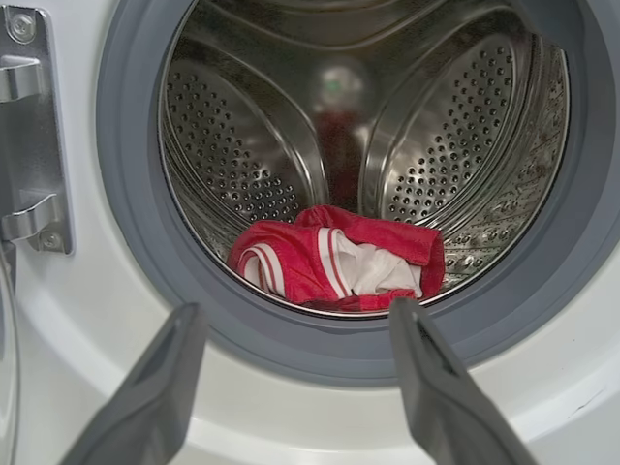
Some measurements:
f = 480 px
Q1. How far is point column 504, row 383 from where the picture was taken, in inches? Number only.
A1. 14.0

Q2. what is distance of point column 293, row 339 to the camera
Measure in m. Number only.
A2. 0.350

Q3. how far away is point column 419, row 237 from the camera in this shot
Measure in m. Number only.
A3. 0.442

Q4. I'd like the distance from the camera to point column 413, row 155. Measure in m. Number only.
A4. 0.629

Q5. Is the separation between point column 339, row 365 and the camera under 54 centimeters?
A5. yes

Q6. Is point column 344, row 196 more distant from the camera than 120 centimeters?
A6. no

